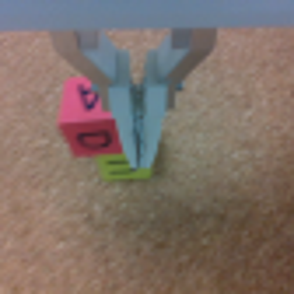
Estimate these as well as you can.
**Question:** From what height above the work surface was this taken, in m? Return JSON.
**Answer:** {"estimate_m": 0.226}

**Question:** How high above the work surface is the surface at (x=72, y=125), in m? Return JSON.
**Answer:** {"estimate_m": 0.070}

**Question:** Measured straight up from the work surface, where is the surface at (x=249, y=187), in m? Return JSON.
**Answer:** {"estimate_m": 0.000}

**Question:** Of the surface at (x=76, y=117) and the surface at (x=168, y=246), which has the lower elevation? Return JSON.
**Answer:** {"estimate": "surface at (x=168, y=246)"}

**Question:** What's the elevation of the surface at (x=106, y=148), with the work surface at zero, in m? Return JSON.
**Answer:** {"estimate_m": 0.046}

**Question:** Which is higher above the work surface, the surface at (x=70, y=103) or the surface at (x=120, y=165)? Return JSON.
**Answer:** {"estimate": "surface at (x=70, y=103)"}

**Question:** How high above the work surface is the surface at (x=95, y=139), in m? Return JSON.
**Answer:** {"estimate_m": 0.056}

